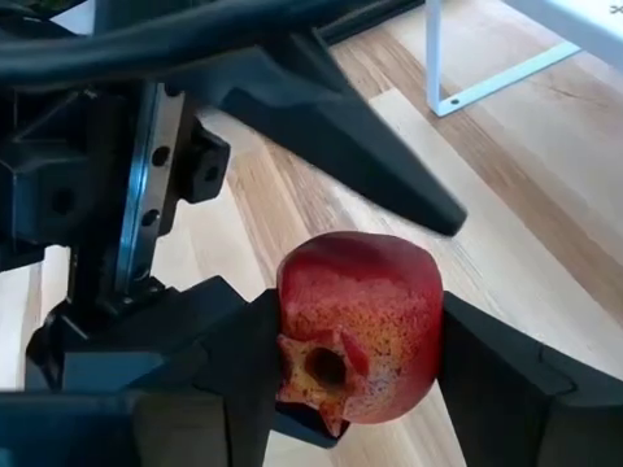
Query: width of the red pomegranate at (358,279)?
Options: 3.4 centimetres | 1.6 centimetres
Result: 3.4 centimetres
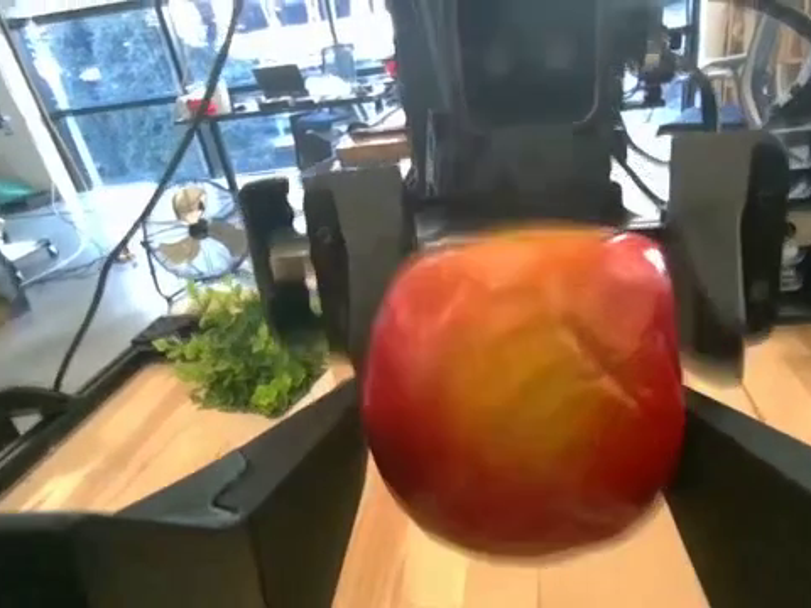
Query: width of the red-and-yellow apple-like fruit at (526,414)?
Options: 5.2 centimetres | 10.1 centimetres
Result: 5.2 centimetres
